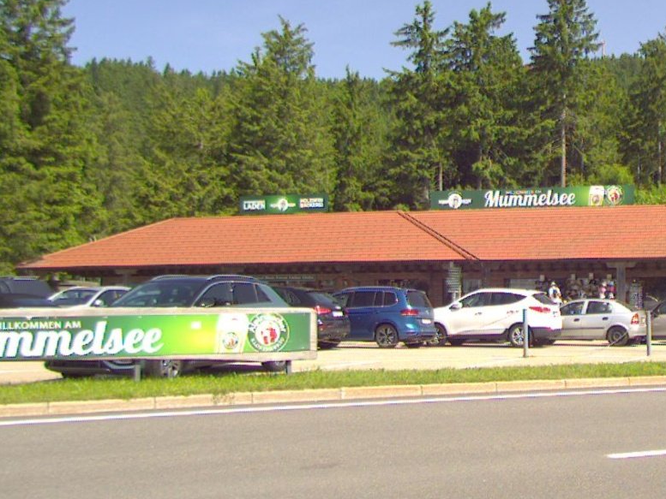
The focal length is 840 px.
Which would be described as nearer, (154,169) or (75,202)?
(75,202)

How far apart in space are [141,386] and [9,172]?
42.8 meters

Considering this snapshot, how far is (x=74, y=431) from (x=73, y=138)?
51140mm

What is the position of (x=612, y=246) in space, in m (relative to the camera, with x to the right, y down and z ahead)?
(12.86, -0.16, 37.39)

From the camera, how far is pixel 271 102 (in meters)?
68.3

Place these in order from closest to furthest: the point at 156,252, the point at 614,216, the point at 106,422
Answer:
the point at 106,422 → the point at 614,216 → the point at 156,252

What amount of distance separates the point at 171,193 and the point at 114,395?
6301cm

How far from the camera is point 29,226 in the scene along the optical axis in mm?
53444

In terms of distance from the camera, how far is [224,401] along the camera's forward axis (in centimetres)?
965

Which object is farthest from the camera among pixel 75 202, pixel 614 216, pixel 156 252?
pixel 75 202

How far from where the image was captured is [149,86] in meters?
82.5

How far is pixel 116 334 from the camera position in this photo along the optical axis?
1038cm

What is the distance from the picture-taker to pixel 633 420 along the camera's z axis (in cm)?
791

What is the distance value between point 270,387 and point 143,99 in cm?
7602

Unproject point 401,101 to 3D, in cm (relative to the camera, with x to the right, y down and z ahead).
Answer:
(597, -1210, 7236)

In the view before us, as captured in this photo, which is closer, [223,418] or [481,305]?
[223,418]

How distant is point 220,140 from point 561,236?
38.0 meters

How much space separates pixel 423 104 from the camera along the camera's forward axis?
72.5m

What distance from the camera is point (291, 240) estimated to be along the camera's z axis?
1768 inches

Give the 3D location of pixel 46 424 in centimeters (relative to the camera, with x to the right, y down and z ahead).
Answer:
(-260, 158, 849)

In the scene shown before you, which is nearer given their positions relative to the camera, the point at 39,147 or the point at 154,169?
the point at 39,147

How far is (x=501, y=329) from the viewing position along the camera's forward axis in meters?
23.6

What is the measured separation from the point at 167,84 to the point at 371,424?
79.2 meters
